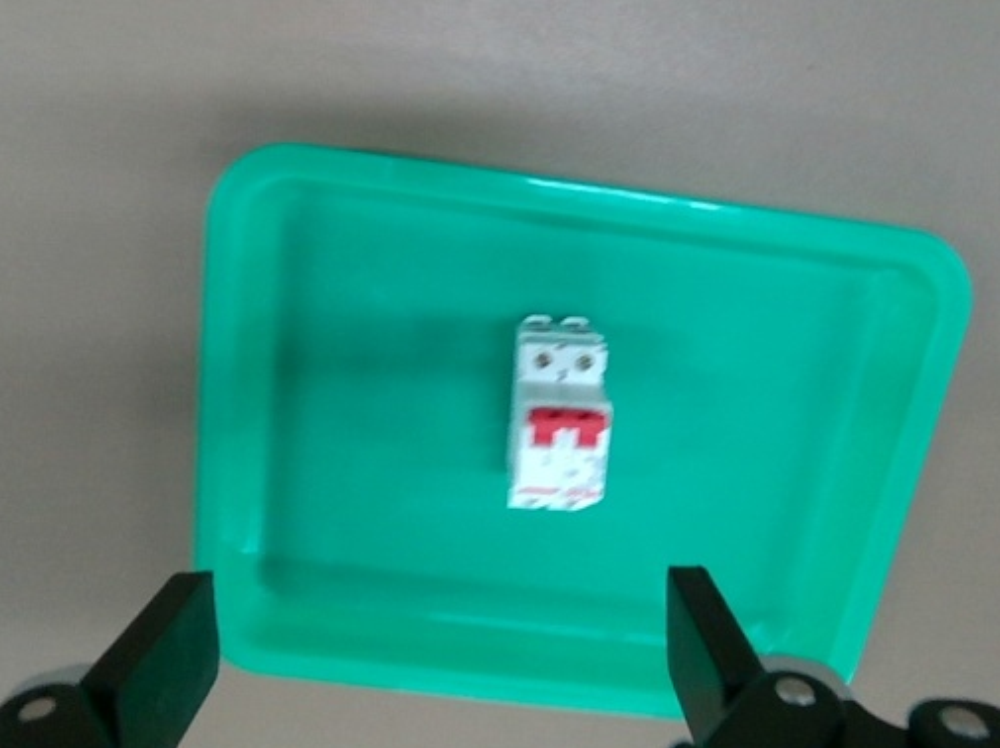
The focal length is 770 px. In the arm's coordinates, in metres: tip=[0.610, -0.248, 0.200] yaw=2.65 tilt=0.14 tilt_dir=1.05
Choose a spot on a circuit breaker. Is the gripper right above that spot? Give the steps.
Circuit breaker: at (561, 414)
Where the gripper would land: (465, 318)
Error right in the image ~ 0.039 m
Error up in the image ~ -0.020 m
Image right, in the arm's axes = (cos(yaw), sin(yaw)) = (cos(2.65), sin(2.65)) = (-0.882, 0.472)
Image up, in the arm's axes = (-sin(yaw), cos(yaw)) = (-0.472, -0.882)
Move = error right * image right + error up * image up = 0.039 * (-0.882, 0.472) + (-0.020) * (-0.472, -0.882) = (-0.025, 0.036) m
New position = tip + move = (0.610, -0.248) + (-0.025, 0.036) = (0.585, -0.212) m
Length of the move = sqrt((-0.025)**2 + 0.036**2) = 0.044 m
Lined up (within 0.02 m)? 0.044 >= 0.02, so no
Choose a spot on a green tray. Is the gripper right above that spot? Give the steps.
Green tray: at (311, 418)
Where the gripper would land: (465, 318)
Error right in the image ~ -0.076 m
Error up in the image ~ -0.050 m
Image right, in the arm's axes = (cos(yaw), sin(yaw)) = (cos(2.65), sin(2.65)) = (-0.882, 0.472)
Image up, in the arm's axes = (-sin(yaw), cos(yaw)) = (-0.472, -0.882)
Move = error right * image right + error up * image up = -0.076 * (-0.882, 0.472) + (-0.050) * (-0.472, -0.882) = (0.091, 0.008) m
New position = tip + move = (0.610, -0.248) + (0.091, 0.008) = (0.701, -0.240) m
Length of the move = sqrt(0.091**2 + 0.008**2) = 0.091 m
Lined up (within 0.02 m)? 0.091 >= 0.02, so no
